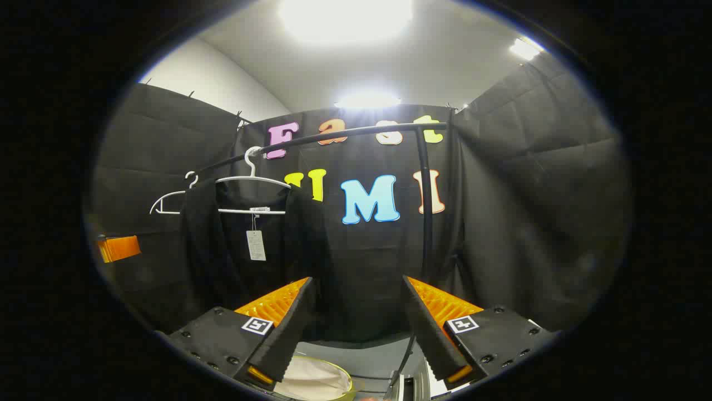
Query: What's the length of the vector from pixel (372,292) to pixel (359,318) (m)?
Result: 0.245 metres.
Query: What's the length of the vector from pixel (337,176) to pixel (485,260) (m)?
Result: 1.025 metres.
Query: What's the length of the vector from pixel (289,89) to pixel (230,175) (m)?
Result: 2.056 metres.
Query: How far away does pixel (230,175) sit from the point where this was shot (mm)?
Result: 1160 millimetres.
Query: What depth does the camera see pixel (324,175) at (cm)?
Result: 111.5 centimetres.
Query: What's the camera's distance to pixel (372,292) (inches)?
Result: 37.7 inches.
